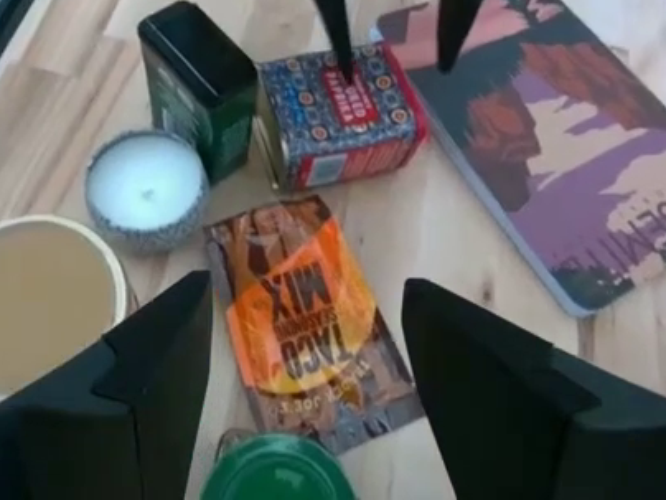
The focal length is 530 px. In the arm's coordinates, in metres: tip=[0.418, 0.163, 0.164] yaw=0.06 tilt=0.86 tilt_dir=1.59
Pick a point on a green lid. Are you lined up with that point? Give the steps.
Green lid: pixel (279, 466)
Where the gripper would land if it went straight down: (266, 411)
Gap right in the picture ≈ -0.002 m
Gap up in the picture ≈ -0.029 m
Picture right, in the arm's axes = (cos(yaw), sin(yaw)) = (cos(0.06), sin(0.06)) = (0.998, 0.060)
Picture up, in the arm's axes = (-sin(yaw), cos(yaw)) = (-0.060, 0.998)
Move = gap right * picture right + gap up * picture up = -0.002 * (0.998, 0.060) + (-0.029) * (-0.060, 0.998) = (0.000, -0.029) m
Goal = tip + move = (0.418, 0.163) + (0.000, -0.029) = (0.418, 0.134) m
Length of the move = sqrt(0.000^2 + (-0.029)^2) = 0.029 m
Lined up (within 0.02 m)? 0.029 >= 0.02, so no
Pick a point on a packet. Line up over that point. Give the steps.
Packet: pixel (327, 378)
Where the gripper would land if it went straight down: (266, 411)
Gap right in the picture ≈ 0.030 m
Gap up in the picture ≈ 0.015 m
Picture right, in the arm's axes = (cos(yaw), sin(yaw)) = (cos(0.06), sin(0.06)) = (0.998, 0.060)
Picture up, in the arm's axes = (-sin(yaw), cos(yaw)) = (-0.060, 0.998)
Move = gap right * picture right + gap up * picture up = 0.030 * (0.998, 0.060) + 0.015 * (-0.060, 0.998) = (0.029, 0.017) m
Goal = tip + move = (0.418, 0.163) + (0.029, 0.017) = (0.447, 0.180) m
Length of the move = sqrt(0.029^2 + 0.017^2) = 0.034 m
Lined up before the move (within 0.02 m)? 0.034 >= 0.02, so no
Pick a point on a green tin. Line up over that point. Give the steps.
Green tin: pixel (198, 65)
Where the gripper would land if it went straight down: (266, 411)
Gap right in the picture ≈ -0.035 m
Gap up in the picture ≈ 0.132 m
Picture right, in the arm's axes = (cos(yaw), sin(yaw)) = (cos(0.06), sin(0.06)) = (0.998, 0.060)
Picture up, in the arm's axes = (-sin(yaw), cos(yaw)) = (-0.060, 0.998)
Move = gap right * picture right + gap up * picture up = -0.035 * (0.998, 0.060) + 0.132 * (-0.060, 0.998) = (-0.043, 0.130) m
Goal = tip + move = (0.418, 0.163) + (-0.043, 0.130) = (0.375, 0.293) m
Length of the move = sqrt((-0.043)^2 + 0.130^2) = 0.137 m
Lined up before the move (within 0.02 m)? 0.137 >= 0.02, so no
